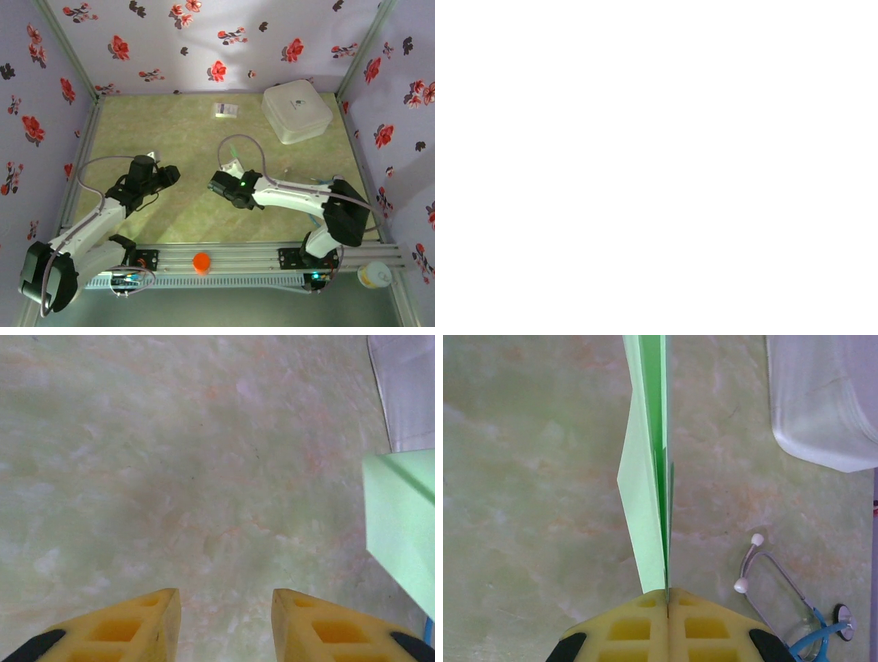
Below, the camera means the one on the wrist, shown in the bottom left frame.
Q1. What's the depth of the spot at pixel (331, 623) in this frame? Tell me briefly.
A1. Around 7.0 centimetres.

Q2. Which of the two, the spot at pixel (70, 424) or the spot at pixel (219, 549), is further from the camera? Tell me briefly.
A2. The spot at pixel (219, 549) is farther.

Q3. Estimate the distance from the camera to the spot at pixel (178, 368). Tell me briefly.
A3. The depth is 23.4 centimetres.

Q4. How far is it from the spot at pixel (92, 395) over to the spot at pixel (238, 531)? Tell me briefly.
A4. Approximately 15.1 centimetres.

